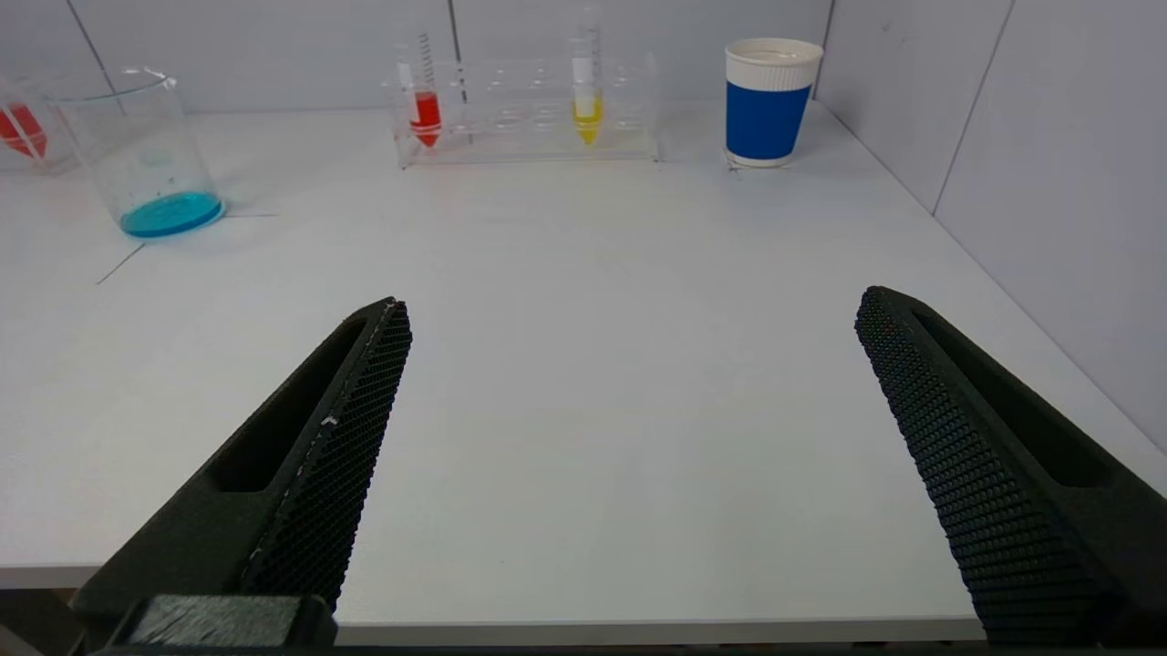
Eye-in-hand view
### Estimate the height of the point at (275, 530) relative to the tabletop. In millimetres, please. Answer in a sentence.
Relative to the tabletop, the height of the point at (275, 530) is 148 millimeters.

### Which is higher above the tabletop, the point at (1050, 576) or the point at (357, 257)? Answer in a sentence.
The one that's higher is the point at (1050, 576).

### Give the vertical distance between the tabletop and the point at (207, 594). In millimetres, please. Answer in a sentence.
Relative to the tabletop, the height of the point at (207, 594) is 150 millimeters.

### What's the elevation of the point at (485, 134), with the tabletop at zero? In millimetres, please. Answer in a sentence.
Relative to the tabletop, the height of the point at (485, 134) is 20 millimeters.

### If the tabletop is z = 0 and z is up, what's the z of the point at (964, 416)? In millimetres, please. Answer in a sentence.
The point at (964, 416) is 144 millimeters above the tabletop.

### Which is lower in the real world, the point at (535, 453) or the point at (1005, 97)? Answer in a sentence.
Of the point at (535, 453) and the point at (1005, 97), the point at (535, 453) is lower.

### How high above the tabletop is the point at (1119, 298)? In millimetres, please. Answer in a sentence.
Measured up from the tabletop, the point at (1119, 298) is at 42 millimeters.

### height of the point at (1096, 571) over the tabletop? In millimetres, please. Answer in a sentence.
Measured up from the tabletop, the point at (1096, 571) is at 148 millimeters.

